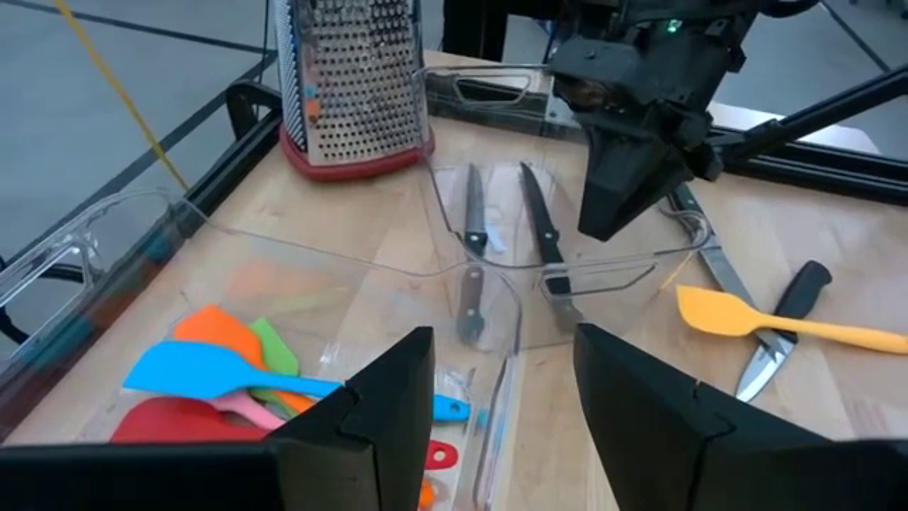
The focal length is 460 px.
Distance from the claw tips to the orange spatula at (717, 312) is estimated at 31.6 cm.
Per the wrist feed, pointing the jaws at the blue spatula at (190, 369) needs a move down.
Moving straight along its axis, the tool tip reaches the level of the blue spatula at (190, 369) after 14.6 cm.
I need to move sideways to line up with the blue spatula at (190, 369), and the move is 17.6 cm left.
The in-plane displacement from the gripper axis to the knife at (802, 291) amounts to 28.4 cm right and 10.3 cm down.
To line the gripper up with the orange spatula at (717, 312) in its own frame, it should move 19.3 cm right and 10.6 cm down.
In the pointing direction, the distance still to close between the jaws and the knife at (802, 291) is 26.2 cm.
